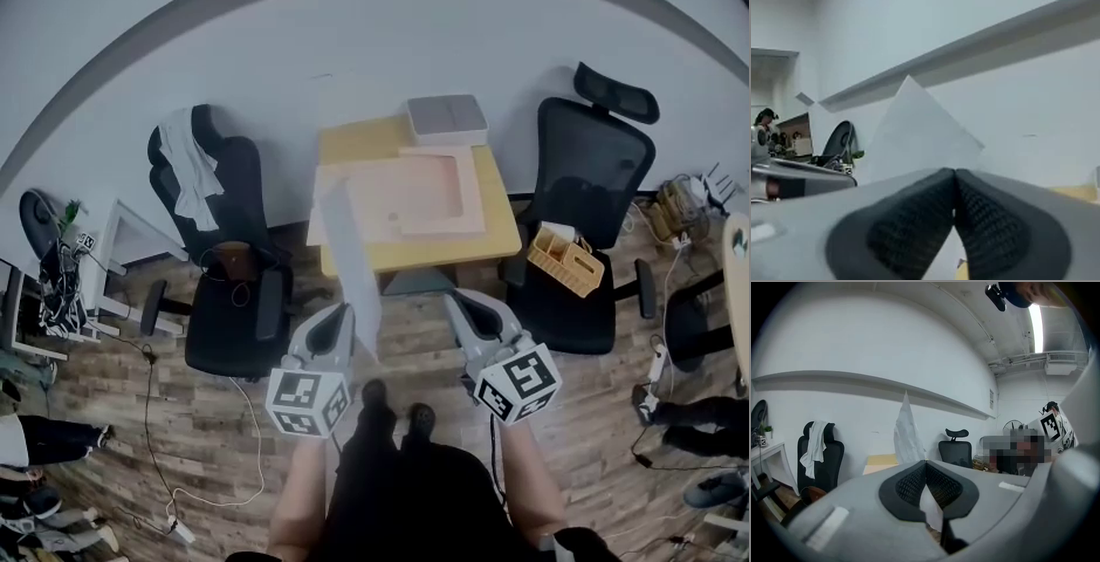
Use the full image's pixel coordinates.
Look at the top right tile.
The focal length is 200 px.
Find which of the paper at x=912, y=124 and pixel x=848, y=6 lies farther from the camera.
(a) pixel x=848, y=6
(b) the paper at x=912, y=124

(a)

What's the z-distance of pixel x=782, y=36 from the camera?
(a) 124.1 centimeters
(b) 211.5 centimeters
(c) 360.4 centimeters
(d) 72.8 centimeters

(b)

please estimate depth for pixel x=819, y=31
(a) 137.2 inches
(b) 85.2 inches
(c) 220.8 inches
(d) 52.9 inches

(b)

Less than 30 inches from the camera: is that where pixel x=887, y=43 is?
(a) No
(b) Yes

(a)

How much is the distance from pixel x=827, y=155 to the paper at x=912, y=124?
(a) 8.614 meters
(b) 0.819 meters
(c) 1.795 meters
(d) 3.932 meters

(c)

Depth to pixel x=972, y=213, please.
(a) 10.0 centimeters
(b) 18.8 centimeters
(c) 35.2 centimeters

(a)

